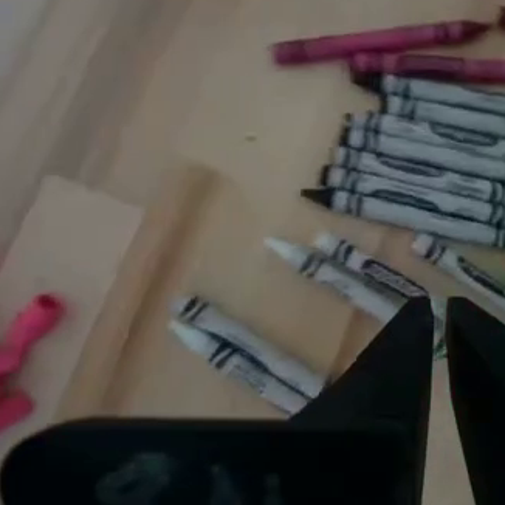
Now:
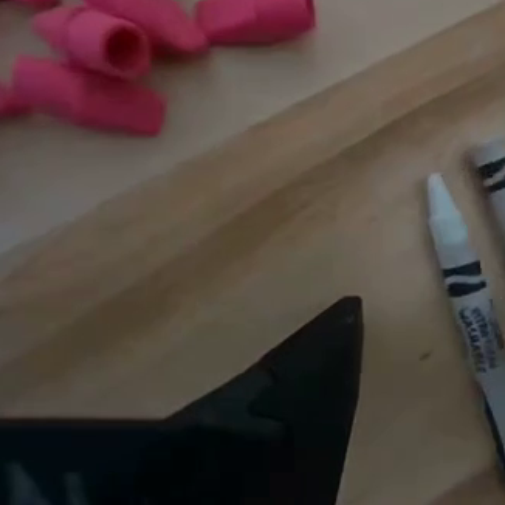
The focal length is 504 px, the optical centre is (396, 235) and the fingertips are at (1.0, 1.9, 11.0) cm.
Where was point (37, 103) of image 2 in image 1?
out of view
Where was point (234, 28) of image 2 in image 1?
[28, 335]
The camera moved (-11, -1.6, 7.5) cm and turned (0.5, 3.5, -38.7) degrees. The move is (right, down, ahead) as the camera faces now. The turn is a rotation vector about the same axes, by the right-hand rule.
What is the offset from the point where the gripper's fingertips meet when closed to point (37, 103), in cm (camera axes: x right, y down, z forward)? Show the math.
Match in image 1: out of view, so can't triangulate
Depth by eye ~ 9.2 cm
Right of the camera = (x - centre x) * depth / focal length = (37 - 396) * 9.2 / 504 = -6.6 cm
Down from the camera = (y - centre y) * depth / focal length = (103 - 235) * 9.2 / 504 = -2.4 cm
Offset = (right, down, depth) - fingertips = (-6.6, -2.4, 9.2) - (1.0, 1.9, 11.0) = (-7.6, -4.3, -1.8) cm
Would the fingertips close on that exact spot? no
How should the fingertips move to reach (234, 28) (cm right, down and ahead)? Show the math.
Match in image 1: (28, 335)
Lens distortion: small
With the camera's turn undone = (28, 335) rotated by (-0.5, -3.5, 38.7) degrees = (-1, 69)
Shift in x = -1 - 234 = -235 px
Pixels from centre = -1 - 396 = -397 px
Depth = (focal length * move right - pixels from centre * move ahead) / shift = (504 * (-11) - (-397) * 7.5) / (-235) = (-5544 - (-2977.5)) / (-235) = -2566.5 / (-235) = 10.9 cm
Right of the camera = (x - centre x) * depth / focal length = (234 - 396) * 10.9 / 504 = -3.5 cm
Down from the camera = (y - centre y) * depth / focal length = (28 - 235) * 10.9 / 504 = -4.5 cm
Offset = (right, down, depth) - fingertips = (-3.5, -4.5, 10.9) - (1.0, 1.9, 11.0) = (-4.5, -6.4, -0.1) cm
Would the fingertips close on that exact spot? no
